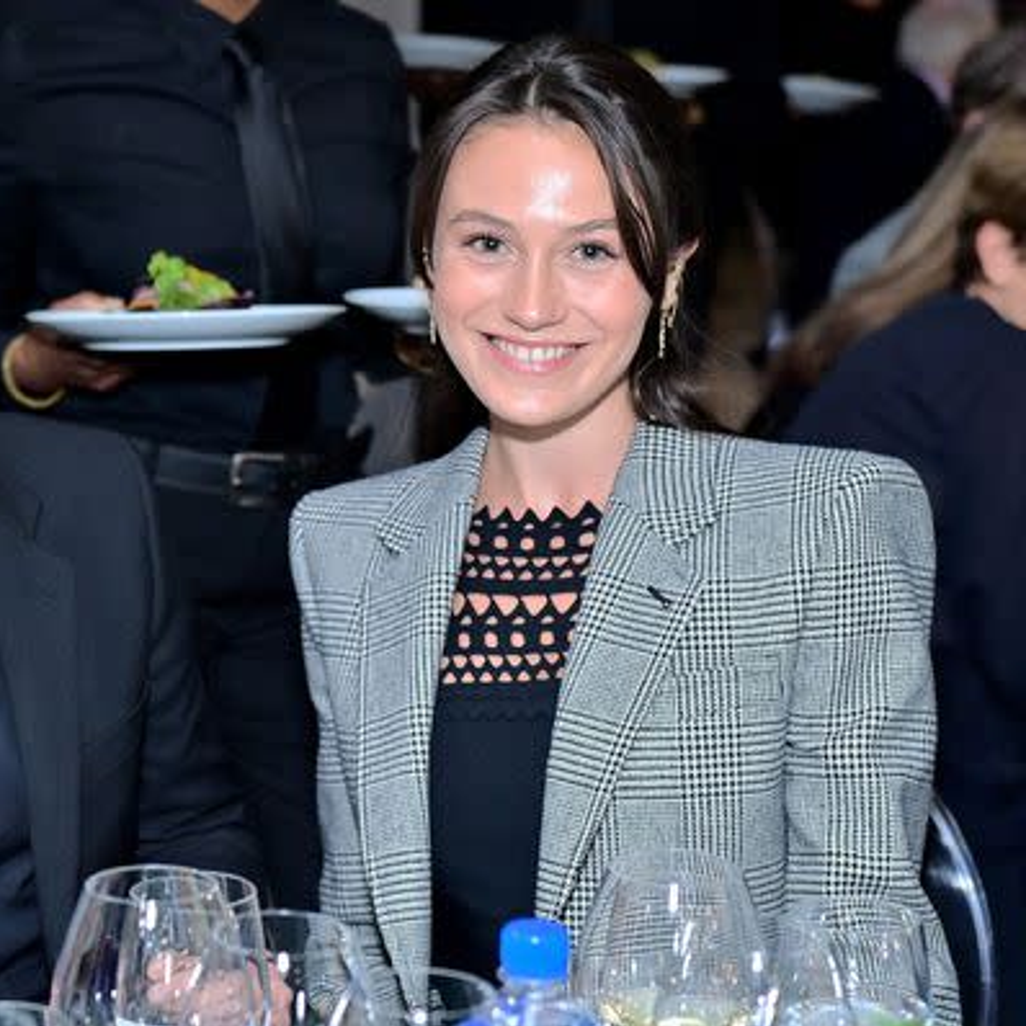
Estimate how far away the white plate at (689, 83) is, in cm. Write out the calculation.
Edge pixels: (649, 70), (729, 76)
Actual span ≈ 13.8 cm
Span in the image = sqrt((729 - 649)^2 + (76 - 70)^2) = 80 px
Focal length ≈ 2420 px
Depth = focal length * actual span / span in the image = 2420 * 13.8 / 80 = 417.4 cm
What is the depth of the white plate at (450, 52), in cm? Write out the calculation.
Edge pixels: (395, 39), (503, 46)
Actual span ≈ 17.4 cm
Span in the image = sqrt((503 - 395)^2 + (46 - 39)^2) = 108 px
Depth = focal length * actual span / span in the image = 2420 * 17.4 / 108 = 389.9 cm
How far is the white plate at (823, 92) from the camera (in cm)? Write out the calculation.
Edge pixels: (783, 94), (878, 94)
Actual span ≈ 19.1 cm
Span in the image = 878 - 783 = 95 px
Depth = focal length * actual span / span in the image = 2420 * 19.1 / 95 = 486.5 cm
